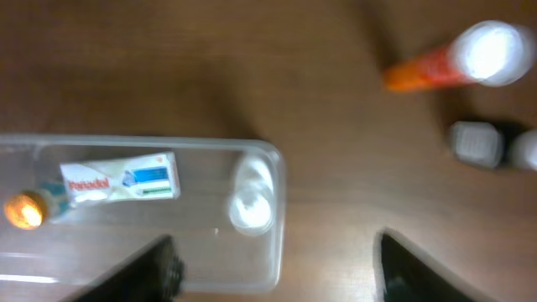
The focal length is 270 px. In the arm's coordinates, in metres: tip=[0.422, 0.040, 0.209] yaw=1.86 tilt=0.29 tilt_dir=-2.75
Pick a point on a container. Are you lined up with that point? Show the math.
Container: at (59, 255)
Going straight down, the gripper lands at: (272, 170)
Error right in the image ≈ -0.277 m
Error up in the image ≈ -0.137 m
Image right, in the arm's axes = (cos(yaw), sin(yaw)) = (cos(1.86), sin(1.86)) = (-0.285, 0.958)
Image up, in the arm's axes = (-sin(yaw), cos(yaw)) = (-0.958, -0.285)
Move = error right · image right + error up · image up = -0.277 · (-0.285, 0.958) + (-0.137) · (-0.958, -0.285) = (0.210, -0.226) m
Goal = tip + move = (0.422, 0.040) + (0.210, -0.226) = (0.632, -0.186) m
Length of the move = √(0.210² + (-0.226)²) = 0.309 m
Lined up (within 0.02 m)? 0.309 ≥ 0.02, so no
